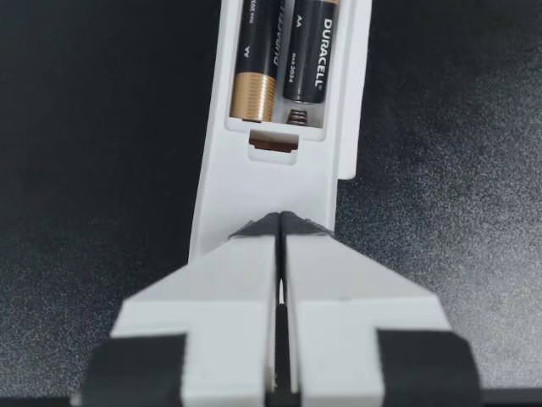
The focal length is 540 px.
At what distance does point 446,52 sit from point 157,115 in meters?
0.112

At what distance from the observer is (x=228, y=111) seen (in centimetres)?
15.3

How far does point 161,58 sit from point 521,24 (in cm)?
13.8

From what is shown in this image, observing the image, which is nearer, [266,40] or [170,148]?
[266,40]

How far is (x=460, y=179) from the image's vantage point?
0.667 feet

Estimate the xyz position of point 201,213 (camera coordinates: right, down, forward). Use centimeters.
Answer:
(-2.3, 0.3, 14.6)

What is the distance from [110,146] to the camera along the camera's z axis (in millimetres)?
200

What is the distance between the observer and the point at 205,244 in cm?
14.4

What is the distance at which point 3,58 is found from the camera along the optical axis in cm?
20.0

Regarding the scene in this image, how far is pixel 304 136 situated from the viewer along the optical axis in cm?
15.2

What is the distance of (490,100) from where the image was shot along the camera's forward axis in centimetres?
20.5

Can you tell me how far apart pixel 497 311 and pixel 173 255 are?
12.2 cm

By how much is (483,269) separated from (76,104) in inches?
6.43

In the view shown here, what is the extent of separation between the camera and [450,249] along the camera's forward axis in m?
0.202

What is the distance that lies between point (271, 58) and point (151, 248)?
0.085 m

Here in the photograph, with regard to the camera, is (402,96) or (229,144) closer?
(229,144)

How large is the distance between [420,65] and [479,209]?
5.9cm

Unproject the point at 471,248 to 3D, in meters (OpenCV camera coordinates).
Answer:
(0.069, 0.018, 0.202)

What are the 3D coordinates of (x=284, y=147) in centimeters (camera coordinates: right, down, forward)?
(-0.1, -1.5, 15.6)

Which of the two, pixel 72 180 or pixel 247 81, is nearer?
pixel 247 81

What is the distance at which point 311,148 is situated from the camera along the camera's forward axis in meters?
0.151
